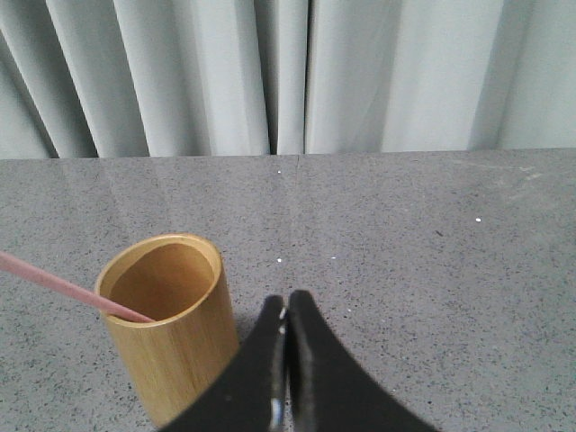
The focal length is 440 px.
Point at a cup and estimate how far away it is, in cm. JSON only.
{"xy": [168, 278], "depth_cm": 32.8}
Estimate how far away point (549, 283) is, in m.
0.425
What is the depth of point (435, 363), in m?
0.364
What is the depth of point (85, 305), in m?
0.441
